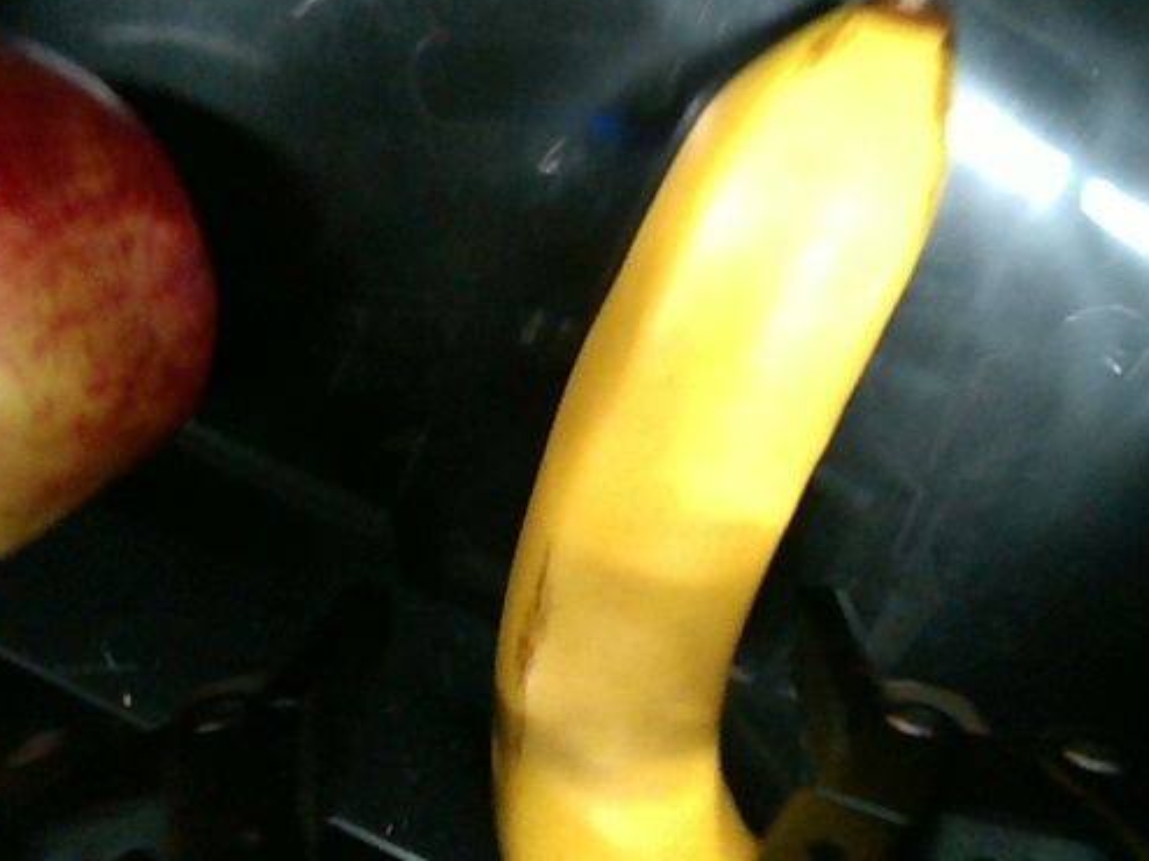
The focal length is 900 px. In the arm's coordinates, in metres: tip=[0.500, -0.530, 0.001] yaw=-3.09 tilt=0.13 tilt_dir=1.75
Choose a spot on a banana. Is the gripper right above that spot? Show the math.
Banana: pixel (710, 445)
Spot straight below the gripper: (590, 653)
Offset right in the image ≈ 0.019 m
Offset up in the image ≈ 0.055 m
Image right, in the arm's axes = (cos(yaw), sin(yaw)) = (cos(-3.09), sin(-3.09)) = (-0.999, -0.052)
Image up, in the arm's axes = (-sin(yaw), cos(yaw)) = (0.052, -0.999)
Move = offset right · image right + offset up · image up = 0.019 · (-0.999, -0.052) + 0.055 · (0.052, -0.999) = (-0.016, -0.056) m
Goal = tip + move = (0.500, -0.530) + (-0.016, -0.056) = (0.484, -0.586) m
Length of the move = √((-0.016)² + (-0.056)²) = 0.058 m
Lined up (within 0.02 m)? 0.058 ≥ 0.02, so no
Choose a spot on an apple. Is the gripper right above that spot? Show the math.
Apple: pixel (24, 350)
Spot straight below the gripper: (590, 653)
Offset right in the image ≈ -0.054 m
Offset up in the image ≈ 0.073 m
Image right, in the arm's axes = (cos(yaw), sin(yaw)) = (cos(-3.09), sin(-3.09)) = (-0.999, -0.052)
Image up, in the arm's axes = (-sin(yaw), cos(yaw)) = (0.052, -0.999)
Move = offset right · image right + offset up · image up = -0.054 · (-0.999, -0.052) + 0.073 · (0.052, -0.999) = (0.058, -0.070) m
Goal = tip + move = (0.500, -0.530) + (0.058, -0.070) = (0.558, -0.600) m
Length of the move = √(0.058² + (-0.070)²) = 0.091 m
Lined up (within 0.02 m)? 0.091 ≥ 0.02, so no
